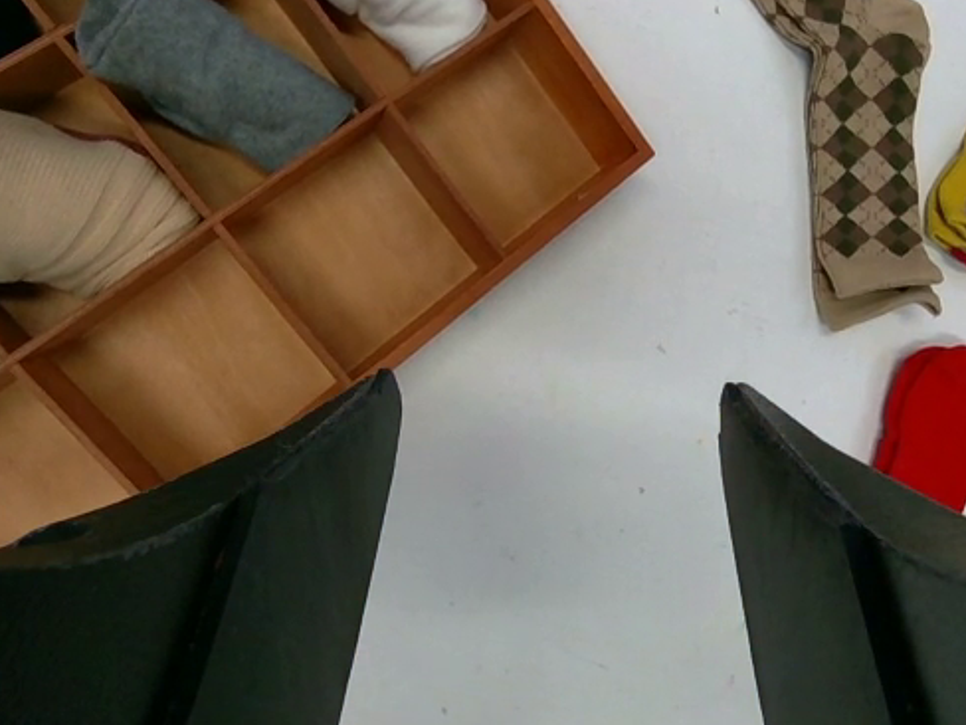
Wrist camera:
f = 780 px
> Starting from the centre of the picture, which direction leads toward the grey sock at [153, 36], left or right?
left
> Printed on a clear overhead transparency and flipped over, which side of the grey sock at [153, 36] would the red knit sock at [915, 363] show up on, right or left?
left
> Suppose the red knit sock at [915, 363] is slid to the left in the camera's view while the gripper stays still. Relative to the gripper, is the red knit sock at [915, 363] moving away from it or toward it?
toward it
